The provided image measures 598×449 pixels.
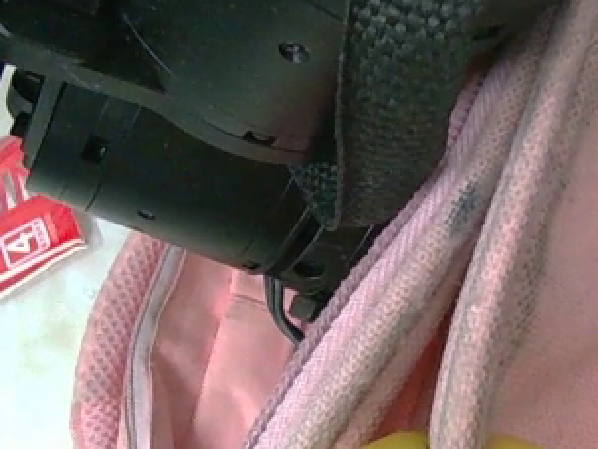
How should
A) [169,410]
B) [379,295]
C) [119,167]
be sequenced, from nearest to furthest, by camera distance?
[379,295]
[119,167]
[169,410]

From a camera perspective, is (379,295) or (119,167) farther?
(119,167)

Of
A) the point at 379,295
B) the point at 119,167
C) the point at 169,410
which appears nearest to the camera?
the point at 379,295

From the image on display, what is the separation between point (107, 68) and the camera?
101 millimetres

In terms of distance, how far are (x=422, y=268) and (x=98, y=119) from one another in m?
0.063

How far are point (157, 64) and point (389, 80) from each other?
0.113 ft

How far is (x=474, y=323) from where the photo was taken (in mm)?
88

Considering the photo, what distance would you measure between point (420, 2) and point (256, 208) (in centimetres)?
7.4

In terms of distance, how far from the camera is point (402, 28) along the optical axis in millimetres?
77

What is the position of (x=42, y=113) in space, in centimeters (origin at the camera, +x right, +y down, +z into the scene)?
(-4.0, -1.8, 13.0)

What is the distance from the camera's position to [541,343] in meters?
0.105

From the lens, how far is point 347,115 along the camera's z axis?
0.297 feet

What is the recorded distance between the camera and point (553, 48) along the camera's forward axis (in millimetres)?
101

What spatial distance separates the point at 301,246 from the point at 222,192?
0.019 m

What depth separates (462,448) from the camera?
0.082m

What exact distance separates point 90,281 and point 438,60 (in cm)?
31.7

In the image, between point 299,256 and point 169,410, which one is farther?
point 169,410

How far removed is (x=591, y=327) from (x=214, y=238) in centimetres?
7.0

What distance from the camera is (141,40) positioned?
10.1cm

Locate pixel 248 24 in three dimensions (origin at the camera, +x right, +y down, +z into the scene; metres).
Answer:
(-0.005, -0.022, 0.088)

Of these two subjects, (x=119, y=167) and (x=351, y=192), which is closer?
(x=351, y=192)

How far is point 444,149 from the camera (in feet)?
0.323

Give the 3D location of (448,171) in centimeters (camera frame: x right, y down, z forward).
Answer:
(1.9, -0.7, 9.9)
